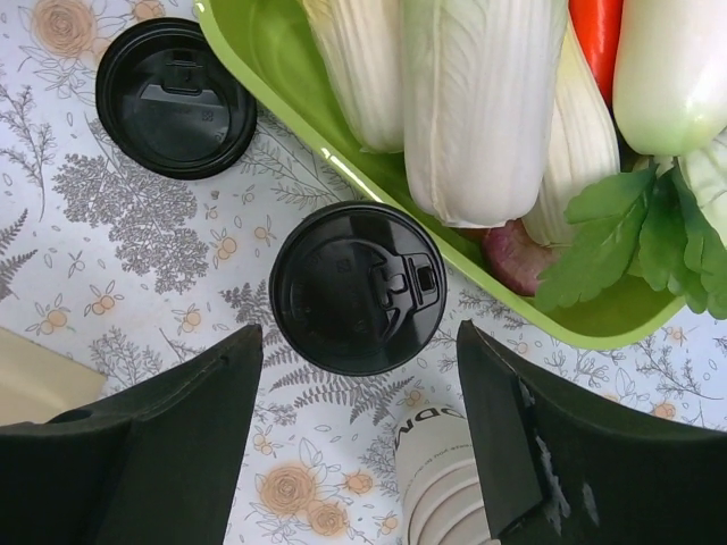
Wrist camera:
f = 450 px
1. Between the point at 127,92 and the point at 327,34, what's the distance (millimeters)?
132
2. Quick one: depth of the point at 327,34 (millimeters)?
247
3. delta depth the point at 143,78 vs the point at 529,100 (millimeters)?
89
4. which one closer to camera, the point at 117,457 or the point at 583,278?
point at 117,457
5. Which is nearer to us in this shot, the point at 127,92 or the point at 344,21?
point at 344,21
